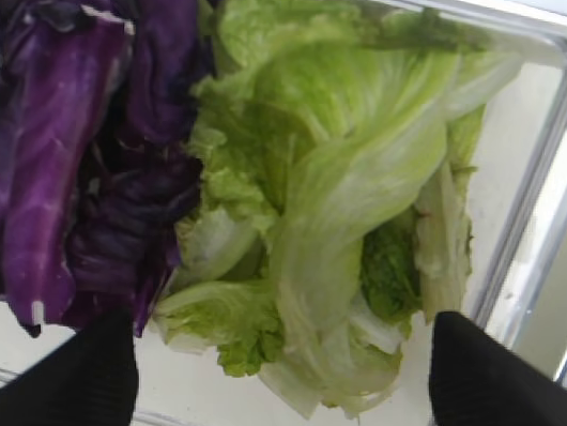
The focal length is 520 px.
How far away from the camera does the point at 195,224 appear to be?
0.542 feet

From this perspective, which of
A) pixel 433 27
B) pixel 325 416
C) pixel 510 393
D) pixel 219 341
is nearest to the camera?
pixel 510 393

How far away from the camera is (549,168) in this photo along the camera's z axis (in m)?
0.172

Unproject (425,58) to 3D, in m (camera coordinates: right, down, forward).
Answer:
(0.033, -0.036, 0.120)

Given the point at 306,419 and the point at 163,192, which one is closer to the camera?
the point at 163,192

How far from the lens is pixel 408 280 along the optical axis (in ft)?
0.523

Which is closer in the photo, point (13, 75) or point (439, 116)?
point (439, 116)

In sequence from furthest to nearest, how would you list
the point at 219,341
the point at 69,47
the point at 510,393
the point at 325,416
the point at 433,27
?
1. the point at 325,416
2. the point at 219,341
3. the point at 69,47
4. the point at 433,27
5. the point at 510,393

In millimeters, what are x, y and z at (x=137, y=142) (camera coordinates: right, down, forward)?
(-44, -21, 159)

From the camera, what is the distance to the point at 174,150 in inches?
6.08

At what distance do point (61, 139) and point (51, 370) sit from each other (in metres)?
0.079

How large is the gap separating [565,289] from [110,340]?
0.506ft

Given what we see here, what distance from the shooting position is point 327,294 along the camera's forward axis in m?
0.140

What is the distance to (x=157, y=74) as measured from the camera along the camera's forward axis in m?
0.135

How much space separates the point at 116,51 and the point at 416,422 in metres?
0.170

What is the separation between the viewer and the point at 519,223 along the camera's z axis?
178mm

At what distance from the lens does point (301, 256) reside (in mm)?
135

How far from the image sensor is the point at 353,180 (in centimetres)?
12.4

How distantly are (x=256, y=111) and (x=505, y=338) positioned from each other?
12.7 centimetres

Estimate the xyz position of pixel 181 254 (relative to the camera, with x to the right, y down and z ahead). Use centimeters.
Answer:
(-3.3, 1.3, 17.1)

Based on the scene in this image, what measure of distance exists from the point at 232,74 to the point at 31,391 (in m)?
0.080

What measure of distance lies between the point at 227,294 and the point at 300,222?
0.154 ft

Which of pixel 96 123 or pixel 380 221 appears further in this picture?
pixel 96 123
